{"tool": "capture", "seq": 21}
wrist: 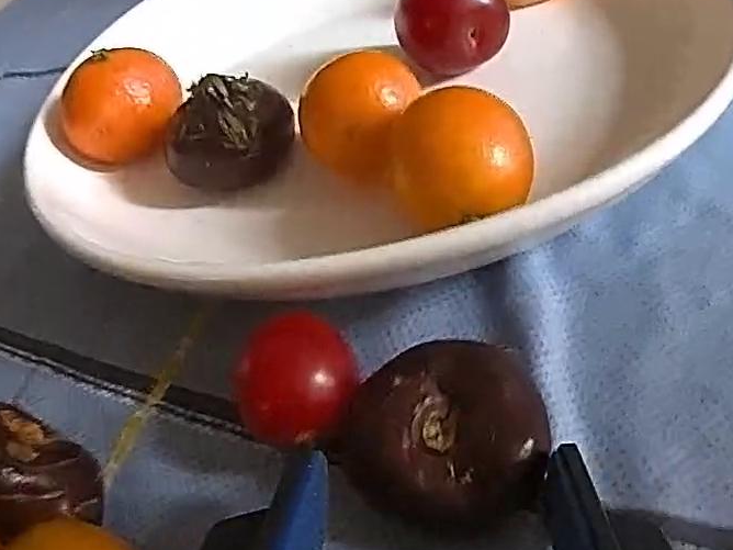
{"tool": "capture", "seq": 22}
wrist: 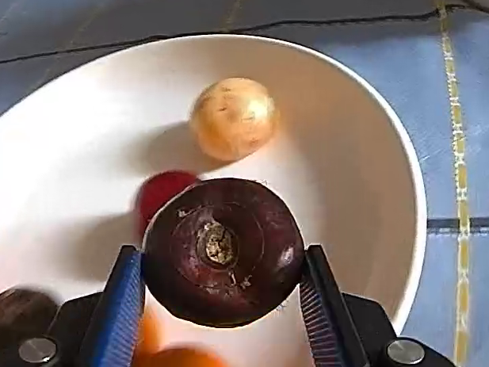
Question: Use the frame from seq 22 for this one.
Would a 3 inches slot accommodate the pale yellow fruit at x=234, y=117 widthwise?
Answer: Yep

